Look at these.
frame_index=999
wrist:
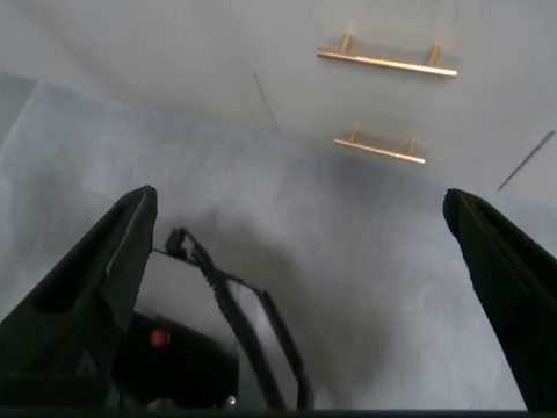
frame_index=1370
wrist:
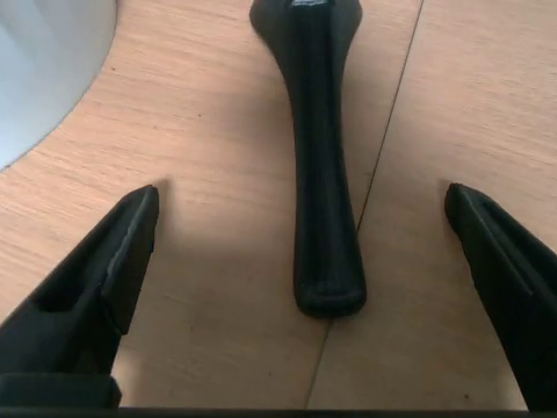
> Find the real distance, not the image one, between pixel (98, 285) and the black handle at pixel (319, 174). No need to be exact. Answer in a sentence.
As the crow flies, pixel (98, 285) to the black handle at pixel (319, 174) is 72mm.
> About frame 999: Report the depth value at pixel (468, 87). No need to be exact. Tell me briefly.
The camera sees pixel (468, 87) at a depth of 423mm.
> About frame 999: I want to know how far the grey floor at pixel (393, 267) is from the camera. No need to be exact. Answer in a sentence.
The camera depth at the grey floor at pixel (393, 267) is 717mm.
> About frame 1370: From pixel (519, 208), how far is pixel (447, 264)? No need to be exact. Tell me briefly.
Pixel (519, 208) and pixel (447, 264) sit about 31mm from each other.
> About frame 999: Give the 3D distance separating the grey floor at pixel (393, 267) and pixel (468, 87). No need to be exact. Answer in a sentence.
Taking depth into account, the grey floor at pixel (393, 267) and pixel (468, 87) are 384mm apart.
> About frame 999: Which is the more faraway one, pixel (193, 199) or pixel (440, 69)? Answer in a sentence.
Depth comparison of pixel (193, 199) and pixel (440, 69): the farther is pixel (193, 199).
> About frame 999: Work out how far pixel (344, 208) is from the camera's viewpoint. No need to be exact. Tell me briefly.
The estimated depth of pixel (344, 208) from the camera is 765mm.
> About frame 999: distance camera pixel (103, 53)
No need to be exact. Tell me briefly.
Pixel (103, 53) sits 653mm from the camera.
